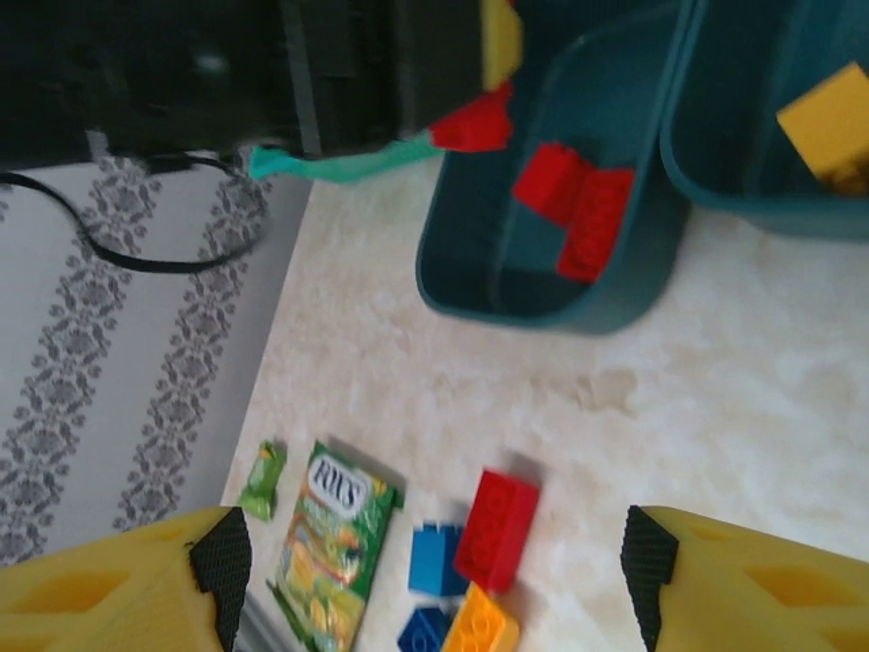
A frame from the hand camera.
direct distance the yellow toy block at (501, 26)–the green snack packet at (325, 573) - 39.2cm
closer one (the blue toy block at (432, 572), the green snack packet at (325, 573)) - The blue toy block
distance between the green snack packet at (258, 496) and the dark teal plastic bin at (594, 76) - 50.5cm
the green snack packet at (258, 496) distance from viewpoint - 56.9cm
